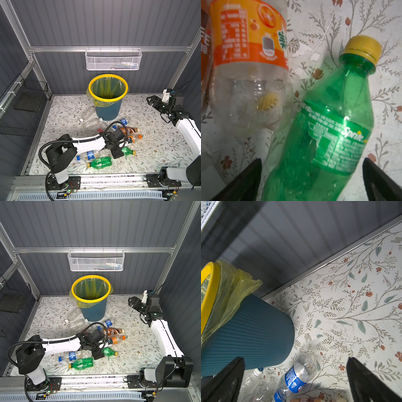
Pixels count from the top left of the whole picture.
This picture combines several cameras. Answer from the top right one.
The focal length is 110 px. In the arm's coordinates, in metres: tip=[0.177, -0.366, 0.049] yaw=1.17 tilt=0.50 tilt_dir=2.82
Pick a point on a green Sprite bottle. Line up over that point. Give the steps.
Green Sprite bottle: pixel (333, 122)
Where the gripper would land: (311, 149)
Offset right in the image ~ 0.016 m
Offset up in the image ~ 0.036 m
Image right, in the arm's axes = (cos(yaw), sin(yaw)) = (cos(1.17), sin(1.17)) = (0.390, 0.921)
Image up, in the arm's axes = (-sin(yaw), cos(yaw)) = (-0.921, 0.390)
Move = offset right * image right + offset up * image up = 0.016 * (0.390, 0.921) + 0.036 * (-0.921, 0.390) = (-0.027, 0.029) m
Target = tip + move = (0.177, -0.366) + (-0.027, 0.029) = (0.150, -0.337) m
Length of the move = sqrt((-0.027)**2 + 0.029**2) = 0.040 m
Lined up before moving (within 0.02 m)? 0.040 >= 0.02, so no
